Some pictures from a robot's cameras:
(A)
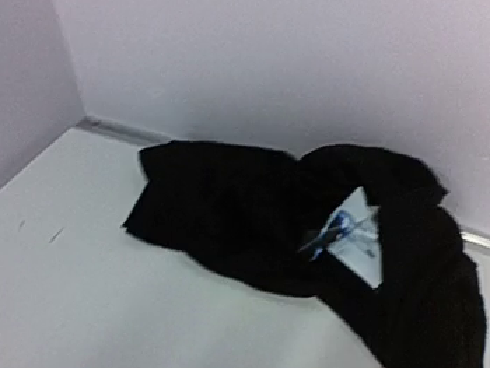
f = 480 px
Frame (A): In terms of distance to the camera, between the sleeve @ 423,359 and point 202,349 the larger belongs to point 202,349.
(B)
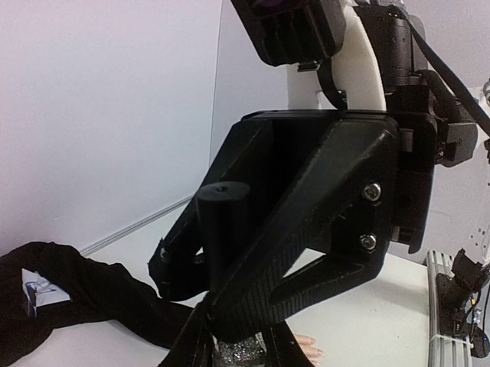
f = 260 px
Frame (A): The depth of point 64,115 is 76 centimetres.
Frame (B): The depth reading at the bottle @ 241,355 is 7 centimetres.
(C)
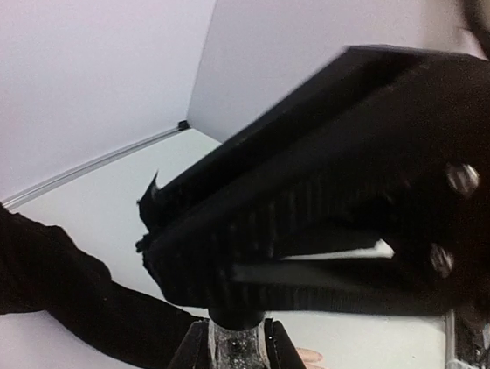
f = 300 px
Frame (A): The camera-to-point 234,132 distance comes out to 66 centimetres.
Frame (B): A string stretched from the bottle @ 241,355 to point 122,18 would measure 62 centimetres.
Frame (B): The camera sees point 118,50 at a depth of 48 centimetres.
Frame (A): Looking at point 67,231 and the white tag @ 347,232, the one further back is point 67,231.
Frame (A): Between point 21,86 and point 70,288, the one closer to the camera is point 70,288.
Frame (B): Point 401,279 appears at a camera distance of 51 centimetres.
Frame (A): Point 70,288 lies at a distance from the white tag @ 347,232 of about 30 centimetres.
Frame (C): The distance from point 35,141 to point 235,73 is 47 centimetres.
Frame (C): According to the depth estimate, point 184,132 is 72 centimetres from the camera.
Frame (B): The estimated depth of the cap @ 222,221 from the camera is 7 centimetres.
